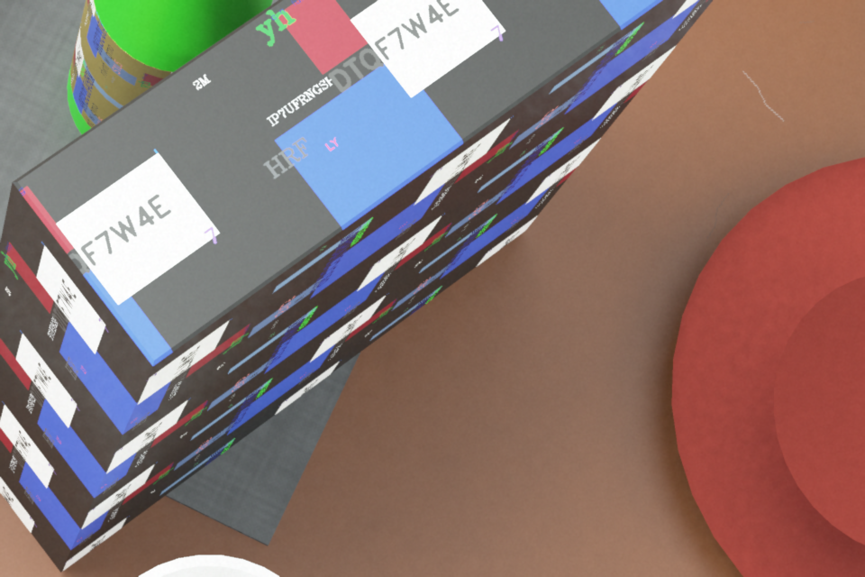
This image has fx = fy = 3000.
1. Would you say point 285,333 lies more than 1000 millimeters from where the camera is? (Y/N)
N.
2. distance from camera to point 690,478? Roughly is fine. Reply in plain English.
971 millimeters, roughly.
3. What distance separates point 694,420 from the camera? Roughly is fine. Reply in plain English.
It's roughly 977 millimeters from the lens.
4. Depth to point 145,226, please. Roughly is fine. Reply in plain English.
Somewhere near 672 millimeters.
5. Would you say point 248,269 is behind point 696,444, depth-wise, from the camera's view? (Y/N)
N.
6. Report the depth value at point 302,185. Roughly is fine. Reply in plain English.
Estimated at 682 millimeters.
